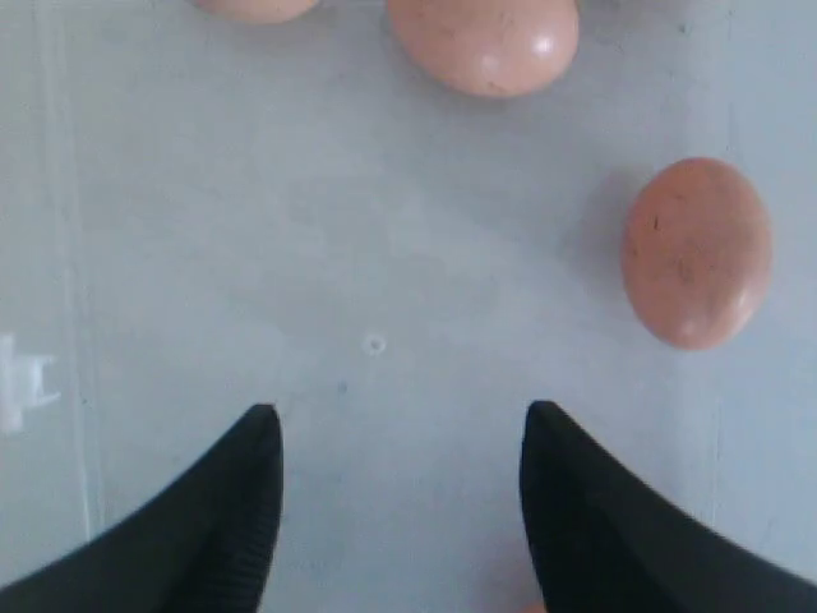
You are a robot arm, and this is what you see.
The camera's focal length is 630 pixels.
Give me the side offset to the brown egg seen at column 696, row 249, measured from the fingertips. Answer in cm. 8.5 cm to the right or so.
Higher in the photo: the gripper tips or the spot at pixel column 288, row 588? The gripper tips are higher in the photo.
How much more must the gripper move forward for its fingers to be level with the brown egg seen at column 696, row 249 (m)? Still 0.073 m.
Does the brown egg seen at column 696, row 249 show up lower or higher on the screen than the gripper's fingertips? In the shot, the brown egg seen at column 696, row 249 appears higher than the gripper's fingertips.
